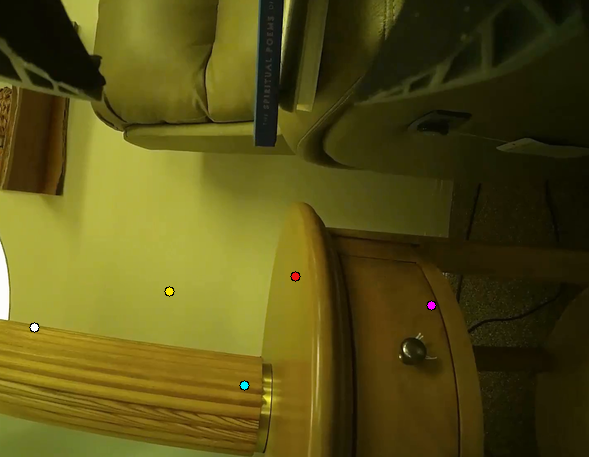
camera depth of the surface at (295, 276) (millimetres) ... 392
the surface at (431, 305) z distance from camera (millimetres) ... 341
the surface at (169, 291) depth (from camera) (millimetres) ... 1289
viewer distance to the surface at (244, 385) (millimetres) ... 465
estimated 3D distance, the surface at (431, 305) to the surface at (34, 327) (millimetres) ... 463
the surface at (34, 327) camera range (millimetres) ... 463
